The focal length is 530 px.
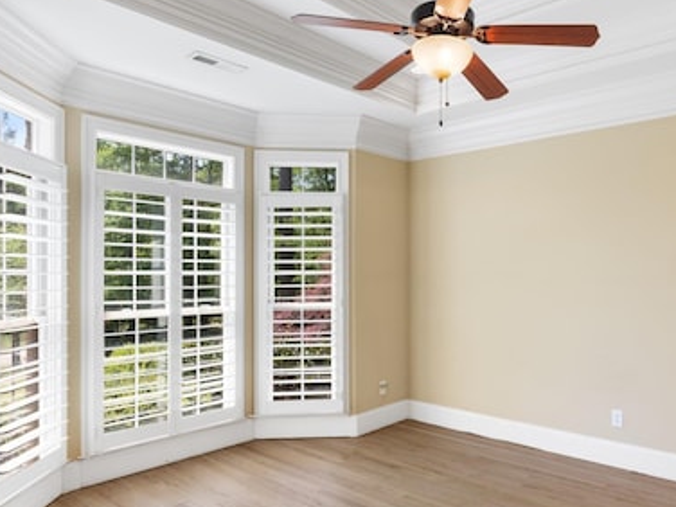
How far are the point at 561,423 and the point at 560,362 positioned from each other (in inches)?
19.2

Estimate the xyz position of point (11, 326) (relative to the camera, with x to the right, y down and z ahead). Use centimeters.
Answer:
(-177, 41, 318)

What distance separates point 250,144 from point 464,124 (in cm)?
186

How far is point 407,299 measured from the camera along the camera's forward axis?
5.18 m

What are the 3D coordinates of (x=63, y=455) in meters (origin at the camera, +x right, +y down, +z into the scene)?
(-1.76, 1.33, 3.69)

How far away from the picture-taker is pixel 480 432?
4532 mm

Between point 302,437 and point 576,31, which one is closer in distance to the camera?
point 576,31

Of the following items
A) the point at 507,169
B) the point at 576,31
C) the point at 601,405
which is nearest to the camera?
the point at 576,31

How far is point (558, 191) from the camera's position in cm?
409

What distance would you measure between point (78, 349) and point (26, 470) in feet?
2.62

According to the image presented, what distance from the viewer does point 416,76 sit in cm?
440

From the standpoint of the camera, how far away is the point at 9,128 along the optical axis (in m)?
3.45

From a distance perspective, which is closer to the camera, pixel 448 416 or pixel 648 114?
pixel 648 114

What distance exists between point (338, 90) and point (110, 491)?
124 inches

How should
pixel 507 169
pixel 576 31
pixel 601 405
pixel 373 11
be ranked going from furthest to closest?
pixel 507 169 > pixel 601 405 > pixel 373 11 > pixel 576 31

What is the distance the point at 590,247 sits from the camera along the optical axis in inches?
152

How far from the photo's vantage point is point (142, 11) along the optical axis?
113 inches

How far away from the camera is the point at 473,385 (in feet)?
15.2

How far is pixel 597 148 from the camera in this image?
3.84 meters

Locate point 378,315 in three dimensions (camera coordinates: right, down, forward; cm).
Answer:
(40, 58, 490)

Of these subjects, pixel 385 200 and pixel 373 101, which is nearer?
pixel 373 101

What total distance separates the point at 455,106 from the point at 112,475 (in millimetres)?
3735

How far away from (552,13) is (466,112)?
1292 millimetres
